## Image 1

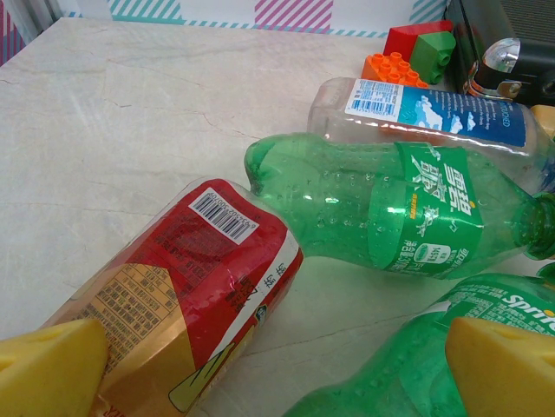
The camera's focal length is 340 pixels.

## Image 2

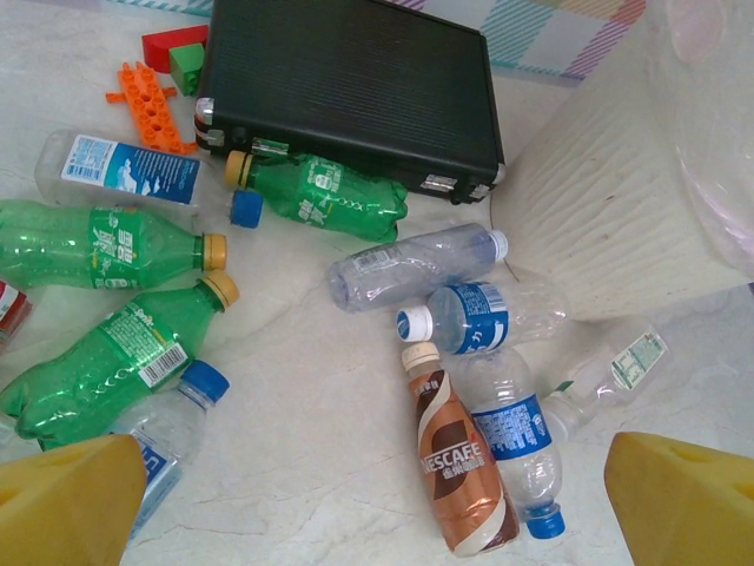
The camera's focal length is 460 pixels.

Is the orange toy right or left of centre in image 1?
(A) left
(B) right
(B) right
